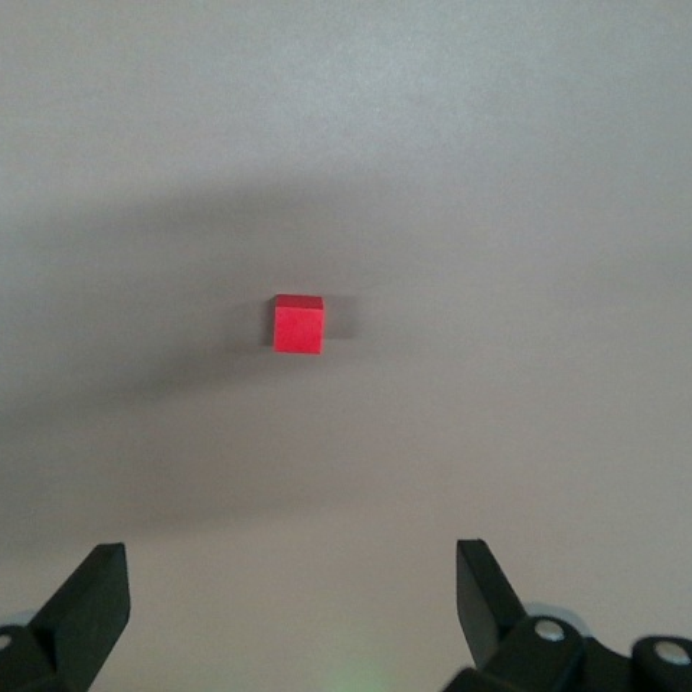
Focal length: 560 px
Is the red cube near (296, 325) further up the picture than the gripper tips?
yes
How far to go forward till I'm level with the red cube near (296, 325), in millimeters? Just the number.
246
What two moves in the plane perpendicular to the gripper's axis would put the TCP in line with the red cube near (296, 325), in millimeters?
left 11, up 48
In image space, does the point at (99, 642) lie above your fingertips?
no
